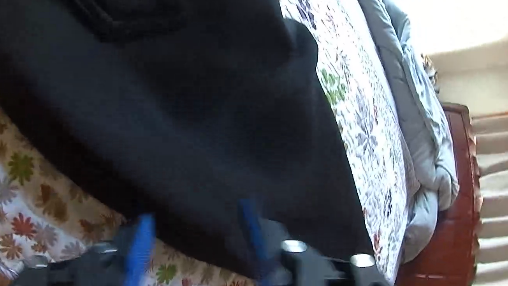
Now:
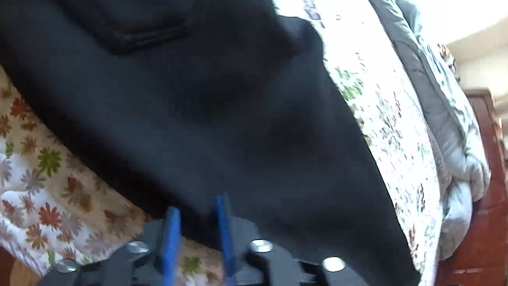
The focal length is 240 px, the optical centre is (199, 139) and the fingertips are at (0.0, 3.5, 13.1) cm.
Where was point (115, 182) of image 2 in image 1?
[94, 188]
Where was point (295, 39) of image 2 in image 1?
[290, 38]
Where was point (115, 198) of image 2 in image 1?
[91, 206]
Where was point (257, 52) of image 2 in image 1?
[253, 48]
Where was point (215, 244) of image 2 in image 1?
[194, 251]
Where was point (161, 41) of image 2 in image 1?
[155, 30]
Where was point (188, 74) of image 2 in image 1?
[180, 69]
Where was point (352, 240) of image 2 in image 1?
[324, 243]
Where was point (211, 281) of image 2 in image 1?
out of view
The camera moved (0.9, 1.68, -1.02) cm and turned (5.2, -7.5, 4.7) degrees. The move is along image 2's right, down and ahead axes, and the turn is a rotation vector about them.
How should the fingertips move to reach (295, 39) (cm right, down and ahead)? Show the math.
Match in image 1: (290, 38)
Lens distortion: too large to triangulate
Depth by eye ≈ 18.3 cm
Right of the camera ≈ 8.3 cm
Down from the camera ≈ -8.6 cm
From the fingertips = (right, down, depth) - fingertips = (8.3, -8.6, 18.3) - (0.0, 3.5, 13.1) = (8.3, -12.1, 5.2) cm
Between the fingers? no
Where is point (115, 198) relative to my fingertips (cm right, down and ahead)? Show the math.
Match in image 1: (91, 206)
Lens distortion: too large to triangulate
Depth by eye ≈ 12.4 cm
Right of the camera ≈ -4.7 cm
Down from the camera ≈ 3.3 cm
From the fingertips = (right, down, depth) - fingertips = (-4.7, 3.3, 12.4) - (0.0, 3.5, 13.1) = (-4.7, -0.2, -0.7) cm
Between the fingers? maybe
